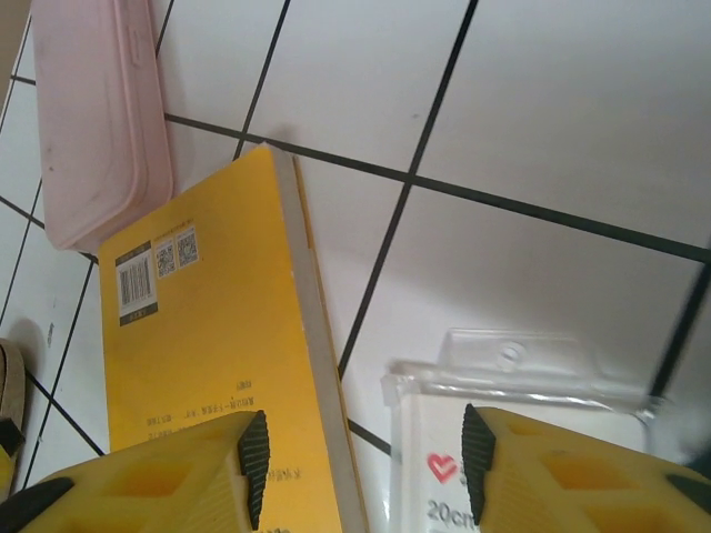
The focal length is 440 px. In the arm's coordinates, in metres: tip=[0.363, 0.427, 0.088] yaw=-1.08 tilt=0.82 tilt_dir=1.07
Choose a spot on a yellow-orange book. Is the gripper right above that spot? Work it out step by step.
Yellow-orange book: at (216, 324)
Going straight down, the gripper lands at: (466, 402)
Gap right in the picture ≈ -0.107 m
Gap up in the picture ≈ 0.031 m
Picture right, in the arm's axes = (cos(yaw), sin(yaw)) = (cos(-1.08), sin(-1.08)) = (0.471, -0.882)
Picture up, in the arm's axes = (-sin(yaw), cos(yaw)) = (0.882, 0.471)
Move = gap right × picture right + gap up × picture up = -0.107 × (0.471, -0.882) + 0.031 × (0.882, 0.471) = (-0.023, 0.109) m
New position = tip + move = (0.363, 0.427) + (-0.023, 0.109) = (0.340, 0.536) m
Length of the move = √((-0.023)² + 0.109²) = 0.111 m
Lined up (within 0.02 m)? 0.111 ≥ 0.02, so no
